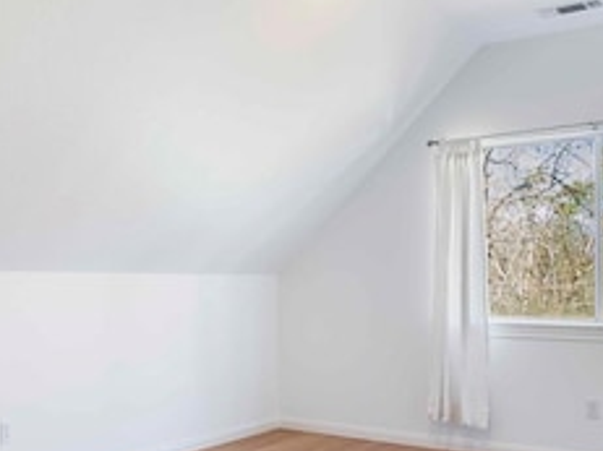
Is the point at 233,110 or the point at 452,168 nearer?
the point at 233,110

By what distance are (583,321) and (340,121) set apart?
6.48ft

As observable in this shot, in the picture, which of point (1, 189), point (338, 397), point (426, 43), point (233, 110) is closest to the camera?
point (1, 189)

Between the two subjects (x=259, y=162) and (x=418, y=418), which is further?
(x=418, y=418)

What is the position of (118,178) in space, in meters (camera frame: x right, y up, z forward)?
(-0.94, 0.24, 4.11)

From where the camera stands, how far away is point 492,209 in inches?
240

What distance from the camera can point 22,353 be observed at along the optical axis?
164 inches

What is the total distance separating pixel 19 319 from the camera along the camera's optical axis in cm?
417

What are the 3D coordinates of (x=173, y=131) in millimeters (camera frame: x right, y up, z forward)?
(-663, 482, 4148)

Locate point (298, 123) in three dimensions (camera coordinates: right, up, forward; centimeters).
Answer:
(-5, 60, 497)

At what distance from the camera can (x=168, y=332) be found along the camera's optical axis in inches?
212

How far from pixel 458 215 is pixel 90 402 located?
9.14 ft

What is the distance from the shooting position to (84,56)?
10.8 feet

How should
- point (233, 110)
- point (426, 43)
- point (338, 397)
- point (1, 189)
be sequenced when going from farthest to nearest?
point (338, 397)
point (426, 43)
point (233, 110)
point (1, 189)

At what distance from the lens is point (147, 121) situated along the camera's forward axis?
3.94m

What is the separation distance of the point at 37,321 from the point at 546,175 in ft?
11.5

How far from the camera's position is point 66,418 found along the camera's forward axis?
445 cm

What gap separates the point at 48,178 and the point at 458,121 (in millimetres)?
3246

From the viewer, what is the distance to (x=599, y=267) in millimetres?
5730

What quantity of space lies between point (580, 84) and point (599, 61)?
0.17 metres

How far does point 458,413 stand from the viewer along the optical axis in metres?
5.81

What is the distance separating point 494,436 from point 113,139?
135 inches

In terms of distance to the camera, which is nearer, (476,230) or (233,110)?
(233,110)
